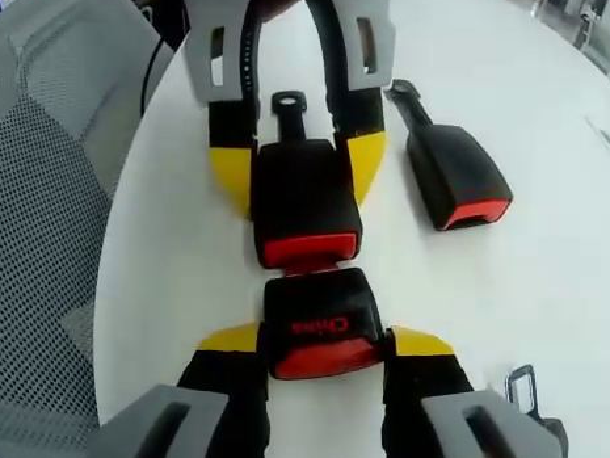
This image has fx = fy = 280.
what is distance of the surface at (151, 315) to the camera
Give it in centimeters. 13.2
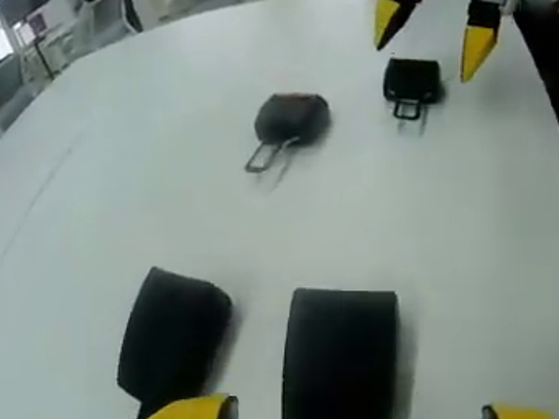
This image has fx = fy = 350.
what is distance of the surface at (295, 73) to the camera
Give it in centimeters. 36.3
